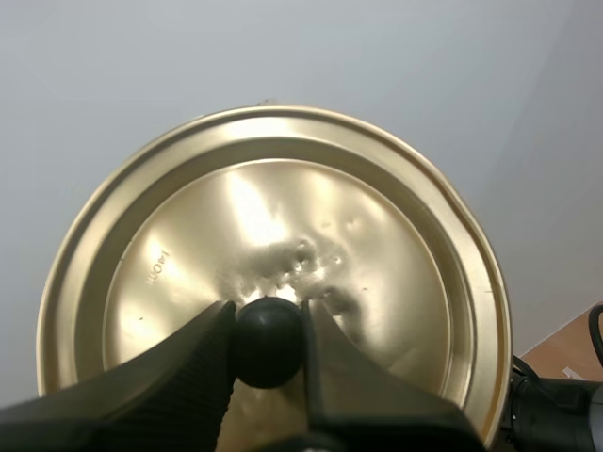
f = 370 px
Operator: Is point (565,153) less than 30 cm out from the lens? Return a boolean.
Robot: false
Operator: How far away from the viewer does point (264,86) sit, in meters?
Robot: approx. 0.393 m
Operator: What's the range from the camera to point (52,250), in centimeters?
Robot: approx. 39.1 cm
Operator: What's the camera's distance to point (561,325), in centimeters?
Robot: approx. 63.9 cm
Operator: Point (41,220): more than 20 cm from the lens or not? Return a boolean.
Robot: true
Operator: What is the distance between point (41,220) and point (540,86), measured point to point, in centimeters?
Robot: approx. 62.2 cm
